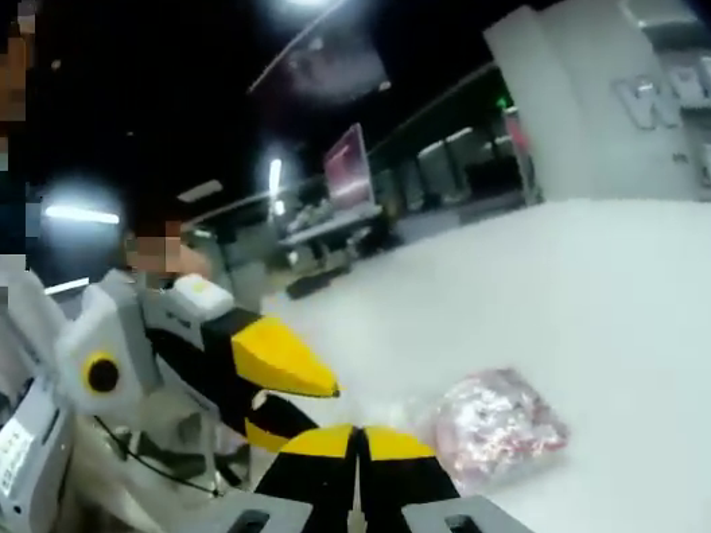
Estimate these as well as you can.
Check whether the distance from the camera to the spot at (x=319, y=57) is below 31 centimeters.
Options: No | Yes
No
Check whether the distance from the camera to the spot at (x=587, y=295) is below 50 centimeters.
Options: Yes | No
Yes
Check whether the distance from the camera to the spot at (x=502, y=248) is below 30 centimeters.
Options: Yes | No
No
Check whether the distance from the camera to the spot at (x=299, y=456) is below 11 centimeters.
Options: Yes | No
Yes
